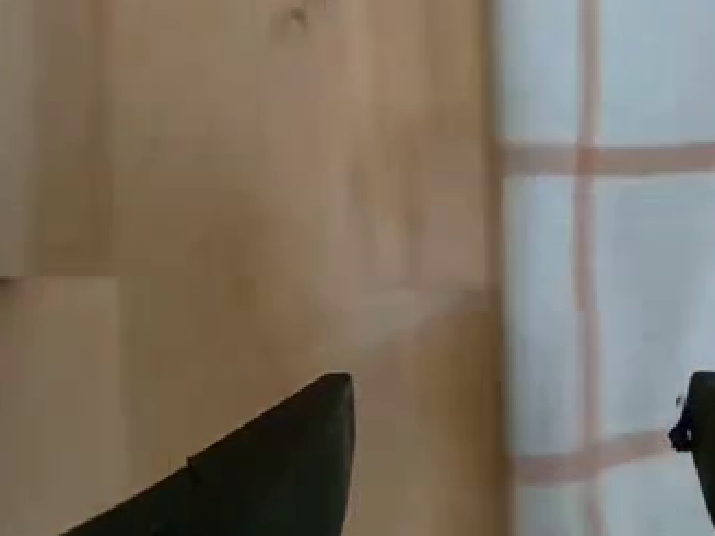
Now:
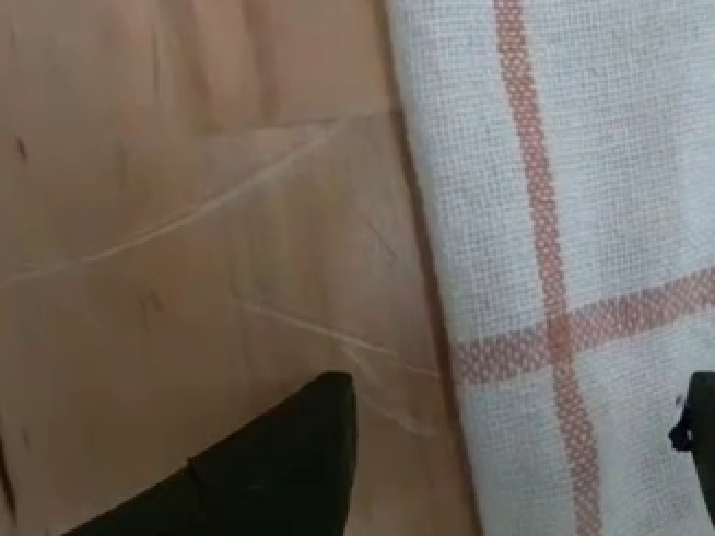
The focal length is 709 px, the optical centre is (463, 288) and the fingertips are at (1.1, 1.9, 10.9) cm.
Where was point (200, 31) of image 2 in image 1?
[374, 222]
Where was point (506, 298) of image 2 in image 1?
[555, 428]
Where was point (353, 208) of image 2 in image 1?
[457, 353]
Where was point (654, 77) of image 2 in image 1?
[674, 282]
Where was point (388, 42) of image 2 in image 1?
[496, 246]
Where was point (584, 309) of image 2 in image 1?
[611, 440]
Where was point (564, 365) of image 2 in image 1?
[591, 476]
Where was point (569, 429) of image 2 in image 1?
[590, 525]
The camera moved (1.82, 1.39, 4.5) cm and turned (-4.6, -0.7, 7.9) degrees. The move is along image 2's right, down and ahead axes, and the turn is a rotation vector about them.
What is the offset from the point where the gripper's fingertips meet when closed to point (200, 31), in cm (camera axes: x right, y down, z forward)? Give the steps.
In image 1: (374, 222)
Lens distortion: small
With the camera's turn undone = (374, 222) rotated by (4.6, 0.7, -7.9) degrees = (370, 177)
Disparity in x = 370 - 200 = 170 px
Pixels from centre = 370 - 463 = -93 px
Depth = (focal length * move right - pixels from centre * move ahead) / disparity = (709 * 1.82 - (-93) * 4.5) / 170 = (1290.38 - (-418.5)) / 170 = 1708.88 / 170 = 10.1 cm
Right of the camera = (x - centre x) * depth / focal length = (200 - 463) * 10.1 / 709 = -3.7 cm
Down from the camera = (y - centre y) * depth / focal length = (31 - 288) * 10.1 / 709 = -3.7 cm
From the fingertips = (right, down, depth) - fingertips = (-3.7, -3.7, 10.1) - (1.1, 1.9, 10.9) = (-4.8, -5.6, -0.8) cm
If I closed now, would that point be between the fingertips? no
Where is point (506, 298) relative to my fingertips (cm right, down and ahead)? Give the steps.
In image 1: (555, 428)
Lens distortion: small
With the camera's turn undone = (555, 428) rotated by (4.6, 0.7, -7.9) degrees = (577, 356)
Disparity in x = 577 - 506 = 71 px
Pixels from centre = 577 - 463 = 114 px
Depth = (focal length * move right - pixels from centre * move ahead) / disparity = (709 * 1.82 - 114 * 4.5) / 71 = (1290.38 - 513) / 71 = 777.38 / 71 = 10.9 cm
Right of the camera = (x - centre x) * depth / focal length = (506 - 463) * 10.9 / 709 = 0.7 cm
Down from the camera = (y - centre y) * depth / focal length = (298 - 288) * 10.9 / 709 = 0.2 cm
From the fingertips = (right, down, depth) - fingertips = (0.7, 0.2, 10.9) - (1.1, 1.9, 10.9) = (-0.4, -1.7, 0.0) cm
If I closed now, would that point be between the fingertips? maybe
